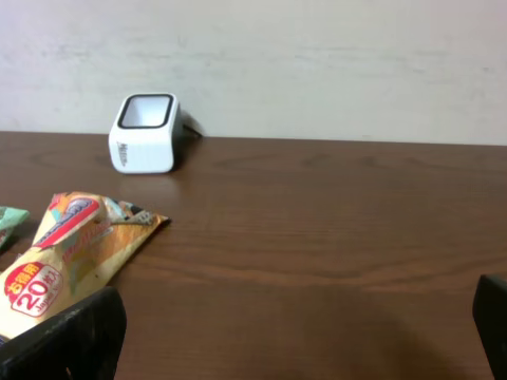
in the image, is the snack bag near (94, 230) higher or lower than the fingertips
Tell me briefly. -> The snack bag near (94, 230) is higher in the image.
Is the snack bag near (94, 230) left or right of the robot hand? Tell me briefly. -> My answer: left.
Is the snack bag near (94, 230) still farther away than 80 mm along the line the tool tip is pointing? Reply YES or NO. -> YES
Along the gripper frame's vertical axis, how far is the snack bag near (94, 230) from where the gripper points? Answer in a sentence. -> It's 91 mm down.
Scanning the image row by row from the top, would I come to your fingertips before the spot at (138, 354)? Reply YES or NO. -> YES.
